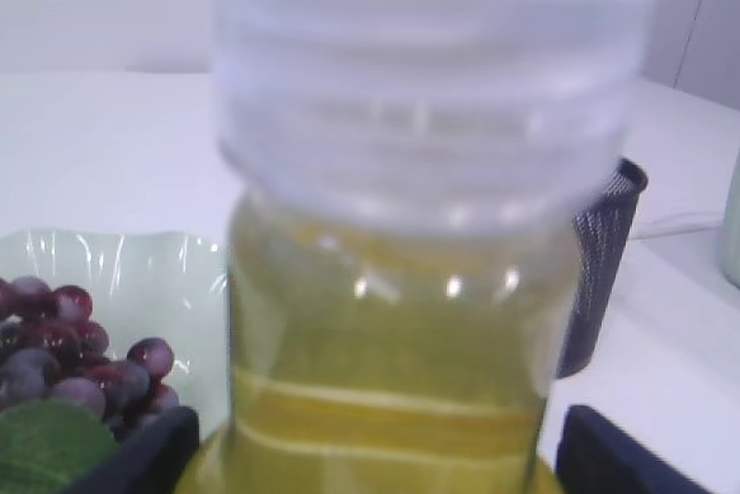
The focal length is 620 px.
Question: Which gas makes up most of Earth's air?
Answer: Nitrogen

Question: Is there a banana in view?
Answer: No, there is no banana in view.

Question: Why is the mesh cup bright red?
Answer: It's black, not red.

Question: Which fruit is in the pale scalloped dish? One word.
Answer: Grapes

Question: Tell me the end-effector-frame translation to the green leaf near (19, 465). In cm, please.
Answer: 10.2 cm left / 4.0 cm down / 4.8 cm forward

